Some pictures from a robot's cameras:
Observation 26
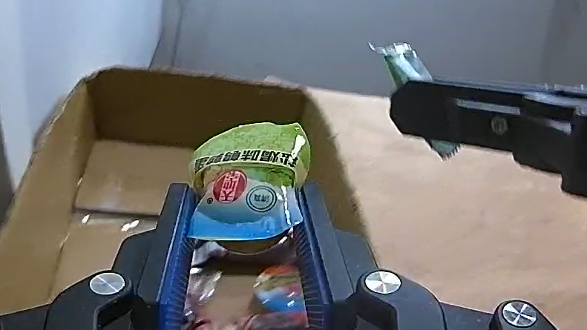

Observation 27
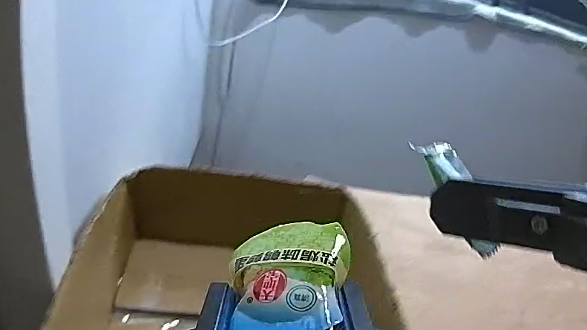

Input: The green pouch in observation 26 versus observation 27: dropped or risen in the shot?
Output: risen
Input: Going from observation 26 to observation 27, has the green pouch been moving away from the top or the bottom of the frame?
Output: the top
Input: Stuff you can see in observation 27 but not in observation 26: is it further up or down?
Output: up
